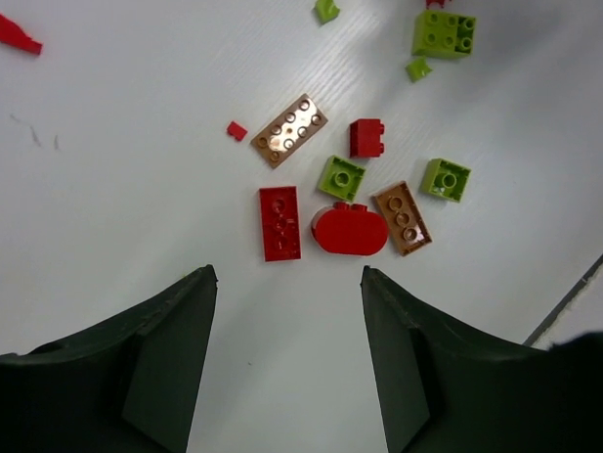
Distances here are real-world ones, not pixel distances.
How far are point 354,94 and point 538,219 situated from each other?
0.722 feet

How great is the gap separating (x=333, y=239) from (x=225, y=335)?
139 millimetres

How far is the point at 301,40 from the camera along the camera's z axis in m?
0.332

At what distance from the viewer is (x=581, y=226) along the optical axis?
380mm

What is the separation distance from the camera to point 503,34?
1.142ft

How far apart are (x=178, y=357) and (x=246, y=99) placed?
271 millimetres

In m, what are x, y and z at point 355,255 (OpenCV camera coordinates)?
(0.051, 0.028, 0.362)

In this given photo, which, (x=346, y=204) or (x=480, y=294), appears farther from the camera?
(x=480, y=294)

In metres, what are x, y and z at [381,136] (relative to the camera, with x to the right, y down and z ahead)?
(0.073, -0.082, 0.349)

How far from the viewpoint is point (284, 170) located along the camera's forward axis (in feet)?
1.133

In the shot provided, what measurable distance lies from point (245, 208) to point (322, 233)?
0.074m

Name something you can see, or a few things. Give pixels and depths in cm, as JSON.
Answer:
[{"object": "orange-brown brick", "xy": [289, 130], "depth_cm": 33.4}, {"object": "red flat brick", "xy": [280, 223], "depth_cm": 33.4}]

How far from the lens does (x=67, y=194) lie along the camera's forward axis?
33.1 cm

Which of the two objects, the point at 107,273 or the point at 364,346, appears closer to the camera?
the point at 107,273

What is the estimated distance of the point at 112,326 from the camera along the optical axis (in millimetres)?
90

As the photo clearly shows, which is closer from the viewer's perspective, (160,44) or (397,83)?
(160,44)

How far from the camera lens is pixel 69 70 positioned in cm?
31.8

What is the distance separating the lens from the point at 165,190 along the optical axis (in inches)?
13.30
